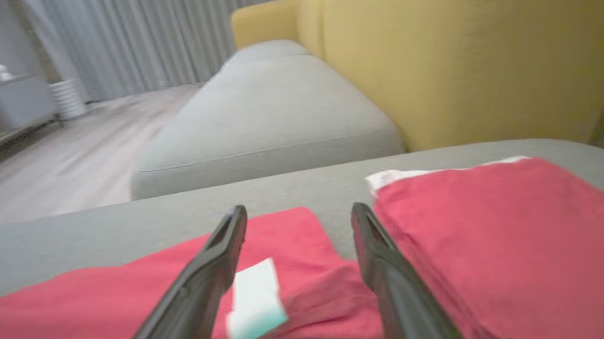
The distance separating pixel x=186, y=153 and the red garment @ x=495, y=251 is roughly 19.4 in.
Taking depth into account, pixel x=86, y=252 and pixel x=430, y=30 are 22.1 in apart.
From the viewpoint of this photo, the red garment @ x=495, y=251 is 5.5 in away.
Looking at pixel x=495, y=88 and pixel x=86, y=252, the camera sits closer to pixel x=86, y=252.
Out of pixel x=430, y=30 and pixel x=277, y=14, the one further from the camera is pixel x=277, y=14.
Seen from the camera, pixel x=367, y=5 lies further off than pixel x=186, y=153 by about 8.4 in.
